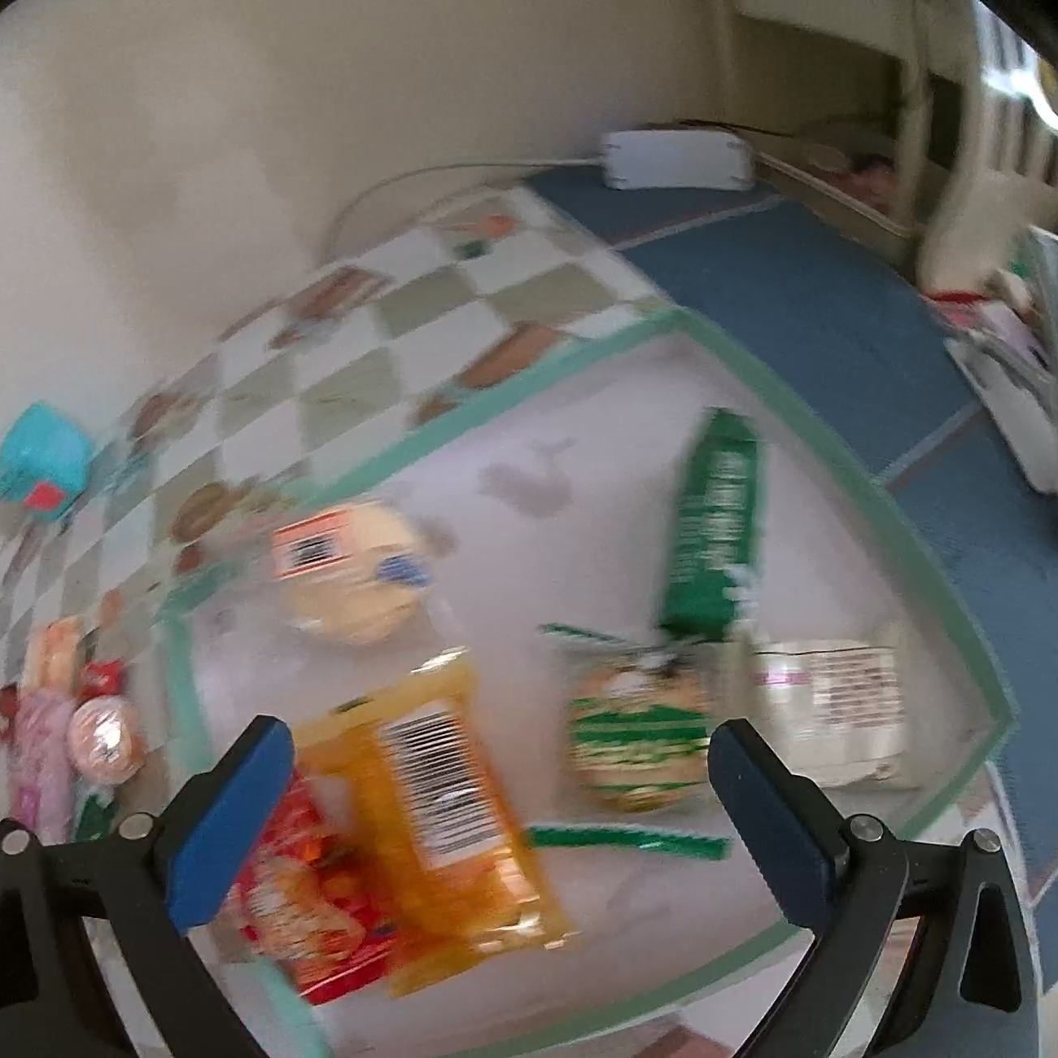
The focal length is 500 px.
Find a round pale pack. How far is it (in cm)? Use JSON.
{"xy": [349, 577], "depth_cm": 16.4}
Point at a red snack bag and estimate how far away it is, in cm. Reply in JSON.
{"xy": [294, 911], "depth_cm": 12.7}
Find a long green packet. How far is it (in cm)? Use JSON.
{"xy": [716, 521], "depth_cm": 14.1}
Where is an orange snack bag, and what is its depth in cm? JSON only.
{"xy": [439, 822], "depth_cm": 12.7}
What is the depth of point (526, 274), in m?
0.276
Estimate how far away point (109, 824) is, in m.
0.200
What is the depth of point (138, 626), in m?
0.250
